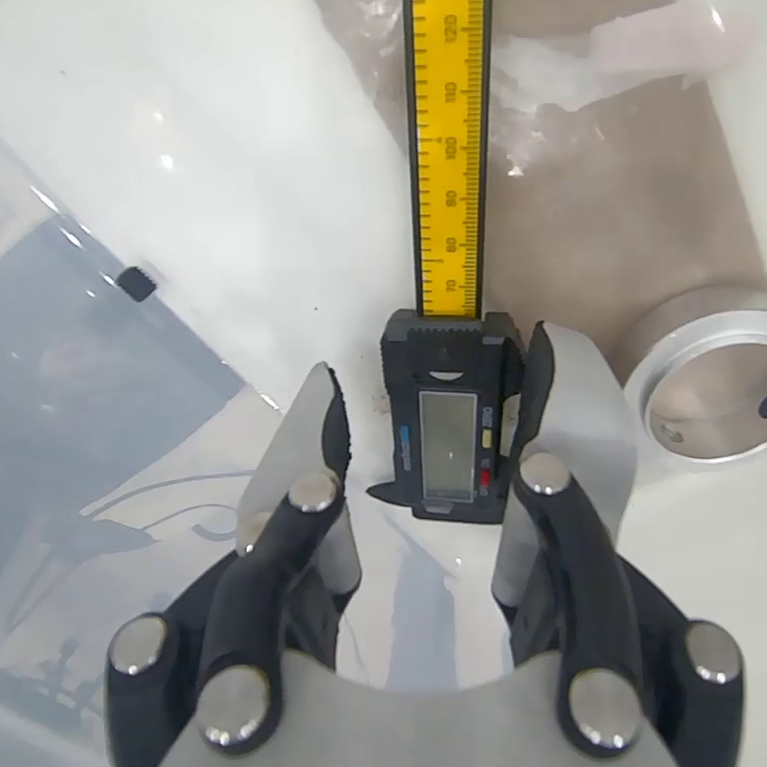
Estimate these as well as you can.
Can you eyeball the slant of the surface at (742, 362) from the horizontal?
10°
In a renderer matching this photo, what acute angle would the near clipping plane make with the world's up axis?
53°
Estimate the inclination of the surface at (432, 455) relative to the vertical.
84°
